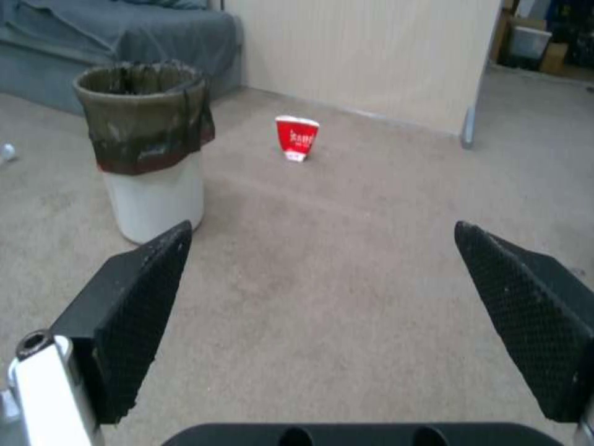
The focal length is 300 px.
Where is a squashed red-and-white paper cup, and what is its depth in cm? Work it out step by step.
Location: (297, 132)
Endpoints: (278, 136), (313, 142)
Apparent span = √((313 − 278)² + (142 − 136)²) = 36 px
Physical span ≈ 12.3 cm
Depth = focal length × physical span / apparent span = 300 × 12.3 / 36 = 102.5 cm
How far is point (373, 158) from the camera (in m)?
1.067
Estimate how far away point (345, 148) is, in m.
1.191
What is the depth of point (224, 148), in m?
1.006
